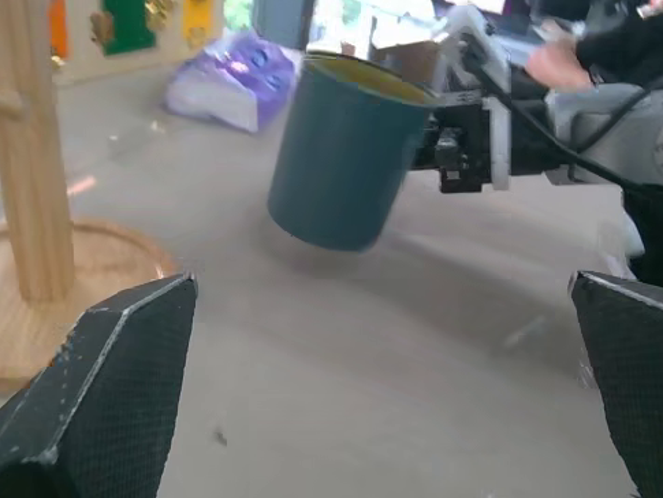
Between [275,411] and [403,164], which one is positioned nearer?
[275,411]

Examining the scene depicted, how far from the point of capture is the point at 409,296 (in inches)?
12.33

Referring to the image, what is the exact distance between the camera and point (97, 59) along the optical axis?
47.9cm

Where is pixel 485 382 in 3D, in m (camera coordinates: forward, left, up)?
(0.265, -0.077, -0.066)

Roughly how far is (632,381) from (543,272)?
30.0 centimetres

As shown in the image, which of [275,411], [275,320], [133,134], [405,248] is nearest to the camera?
[275,411]

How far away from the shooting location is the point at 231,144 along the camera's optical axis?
0.446 meters

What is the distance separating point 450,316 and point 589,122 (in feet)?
0.443

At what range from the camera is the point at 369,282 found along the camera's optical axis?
0.317 meters

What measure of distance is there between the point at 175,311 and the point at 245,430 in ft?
0.464

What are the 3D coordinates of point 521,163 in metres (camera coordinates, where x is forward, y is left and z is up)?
(0.319, -0.112, 0.051)

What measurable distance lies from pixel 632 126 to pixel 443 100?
105mm

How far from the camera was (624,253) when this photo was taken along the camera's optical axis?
0.403 meters

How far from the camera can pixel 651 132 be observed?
293 millimetres

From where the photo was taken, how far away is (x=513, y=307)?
1.058ft

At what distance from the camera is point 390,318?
29.3 cm

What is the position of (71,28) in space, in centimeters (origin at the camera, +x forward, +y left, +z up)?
(44.3, 21.3, 18.1)

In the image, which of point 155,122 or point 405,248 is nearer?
point 405,248

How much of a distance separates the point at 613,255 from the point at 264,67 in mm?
337

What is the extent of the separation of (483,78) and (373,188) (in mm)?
88

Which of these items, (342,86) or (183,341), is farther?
(342,86)

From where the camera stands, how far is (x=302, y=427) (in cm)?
22.3

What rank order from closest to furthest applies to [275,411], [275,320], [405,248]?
[275,411] → [275,320] → [405,248]
